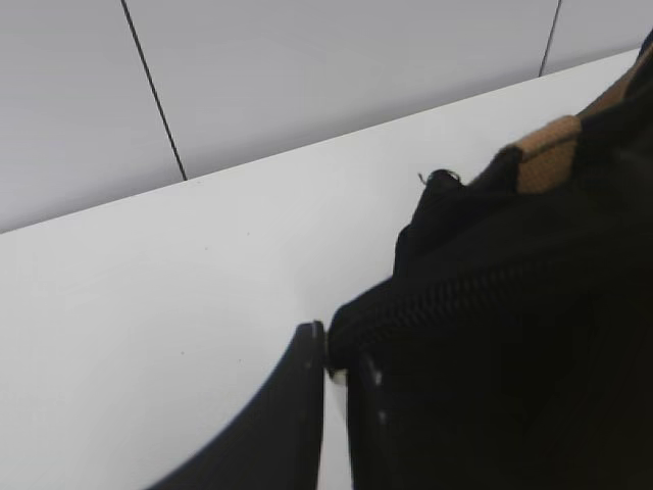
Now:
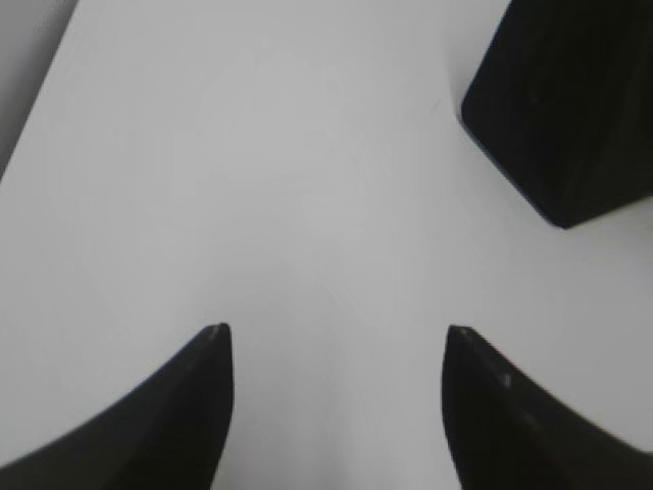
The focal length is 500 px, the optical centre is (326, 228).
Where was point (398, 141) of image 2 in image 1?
out of view
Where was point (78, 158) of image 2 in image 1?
out of view
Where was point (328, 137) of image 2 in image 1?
out of view
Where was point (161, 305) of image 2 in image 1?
out of view
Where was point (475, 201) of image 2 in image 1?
out of view
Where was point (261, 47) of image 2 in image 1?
out of view
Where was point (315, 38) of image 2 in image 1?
[69, 313]
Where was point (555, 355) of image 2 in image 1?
out of view
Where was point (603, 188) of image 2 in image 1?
out of view
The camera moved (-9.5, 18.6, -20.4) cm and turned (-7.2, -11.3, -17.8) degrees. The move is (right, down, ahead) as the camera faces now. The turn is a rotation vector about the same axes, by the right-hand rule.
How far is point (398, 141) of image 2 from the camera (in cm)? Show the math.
In image 1: out of view, so can't triangulate
Estimated depth ≈ 47.8 cm
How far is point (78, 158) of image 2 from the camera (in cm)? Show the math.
In image 1: out of view, so can't triangulate
Estimated depth ≈ 47.0 cm
